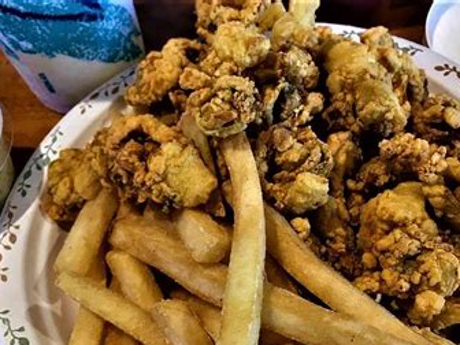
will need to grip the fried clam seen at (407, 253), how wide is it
0.033 metres.
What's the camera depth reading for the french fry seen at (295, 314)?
0.353 metres.
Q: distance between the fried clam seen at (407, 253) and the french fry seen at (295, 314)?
0.047 metres.
